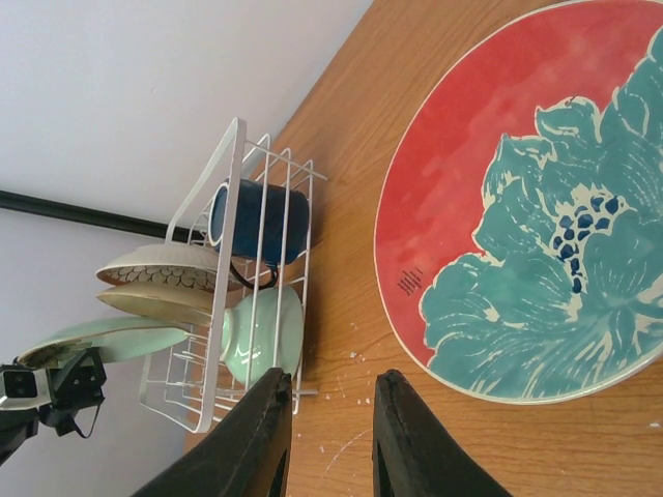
Does `assert z(the teal flower at pixel x=549, y=316) <= z(the dark blue mug at pixel x=247, y=220)` pass, with z the distance along the camera's optical axis?
Answer:
Yes.
If the camera faces along -z, as in OpenGL, which would have the larger z coordinate, the teal flower at pixel x=549, y=316 or the dark blue mug at pixel x=247, y=220?
Answer:
The teal flower.
Would shoving the teal flower at pixel x=549, y=316 leftward bring it closer to the middle of the picture?
Answer:
Yes.
Which piece, right or left, would the dark blue mug at pixel x=247, y=220 land in if the picture were sliced top to bottom at a point between the teal flower at pixel x=549, y=316 and the dark blue mug at pixel x=247, y=220?
Answer:
Left.
Viewing this photo on a small screen that starts at the top and scrolls down, which of the dark blue mug at pixel x=247, y=220 or the teal flower at pixel x=549, y=316 comes into view first?
Answer:
The dark blue mug.
